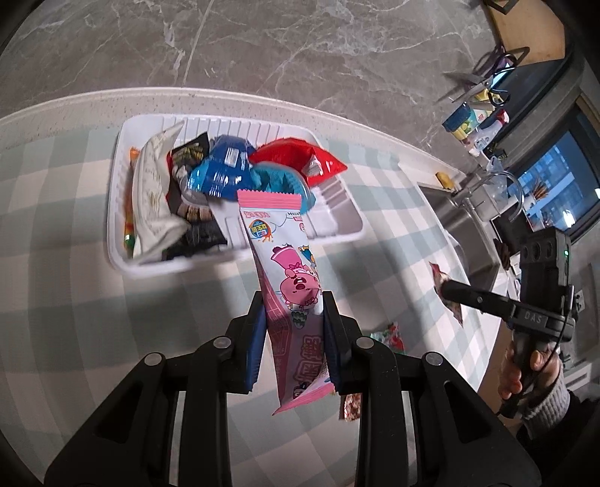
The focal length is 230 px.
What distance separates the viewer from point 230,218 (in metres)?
0.26

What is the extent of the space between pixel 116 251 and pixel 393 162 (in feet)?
2.25

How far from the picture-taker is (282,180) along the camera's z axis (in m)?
0.25

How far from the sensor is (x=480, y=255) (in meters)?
1.17

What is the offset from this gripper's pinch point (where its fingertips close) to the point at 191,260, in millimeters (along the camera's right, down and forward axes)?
(-88, -19, 57)

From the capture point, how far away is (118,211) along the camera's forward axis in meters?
0.17

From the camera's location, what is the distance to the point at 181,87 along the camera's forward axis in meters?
0.25

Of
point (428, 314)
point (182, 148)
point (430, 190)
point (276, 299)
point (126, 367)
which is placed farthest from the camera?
point (430, 190)

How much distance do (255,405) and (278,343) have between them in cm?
11.4

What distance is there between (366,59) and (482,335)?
72.2cm

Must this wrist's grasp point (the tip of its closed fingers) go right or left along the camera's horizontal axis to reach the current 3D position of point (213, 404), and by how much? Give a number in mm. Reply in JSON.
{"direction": "left", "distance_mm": 22}

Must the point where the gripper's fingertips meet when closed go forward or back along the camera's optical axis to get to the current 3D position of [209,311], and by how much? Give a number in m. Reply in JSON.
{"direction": "forward", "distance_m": 0.076}

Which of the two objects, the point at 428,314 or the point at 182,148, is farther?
the point at 428,314

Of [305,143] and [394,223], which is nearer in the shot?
[305,143]

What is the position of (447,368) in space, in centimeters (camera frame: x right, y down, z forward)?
(5.2, 4.3, 5.8)

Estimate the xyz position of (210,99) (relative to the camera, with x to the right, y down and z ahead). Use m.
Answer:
(-0.118, -0.203, 0.273)

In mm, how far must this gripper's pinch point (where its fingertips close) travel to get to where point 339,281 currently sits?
174

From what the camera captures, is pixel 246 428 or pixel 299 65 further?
pixel 299 65

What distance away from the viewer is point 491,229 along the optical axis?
123.6 cm

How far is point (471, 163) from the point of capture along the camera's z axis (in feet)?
3.50

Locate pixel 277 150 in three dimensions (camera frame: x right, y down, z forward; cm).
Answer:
(-2.3, -12.8, 30.8)

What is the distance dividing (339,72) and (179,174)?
0.32 metres

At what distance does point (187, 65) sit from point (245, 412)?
400 millimetres

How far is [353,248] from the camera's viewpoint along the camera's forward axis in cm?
34.1

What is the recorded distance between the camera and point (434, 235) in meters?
0.52

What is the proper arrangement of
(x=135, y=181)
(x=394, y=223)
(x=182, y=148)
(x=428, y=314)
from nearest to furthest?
(x=135, y=181), (x=182, y=148), (x=428, y=314), (x=394, y=223)

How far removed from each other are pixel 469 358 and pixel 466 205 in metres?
1.01
